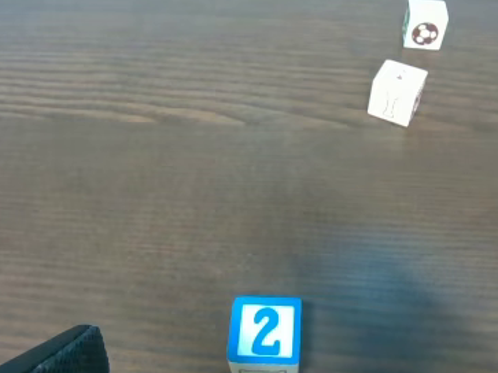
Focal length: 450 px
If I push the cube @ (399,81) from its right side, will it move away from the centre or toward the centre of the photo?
toward the centre
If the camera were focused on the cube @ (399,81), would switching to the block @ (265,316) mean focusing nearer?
yes
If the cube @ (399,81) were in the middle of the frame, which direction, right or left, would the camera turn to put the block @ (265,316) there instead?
left
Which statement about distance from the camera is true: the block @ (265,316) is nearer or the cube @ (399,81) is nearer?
the block is nearer
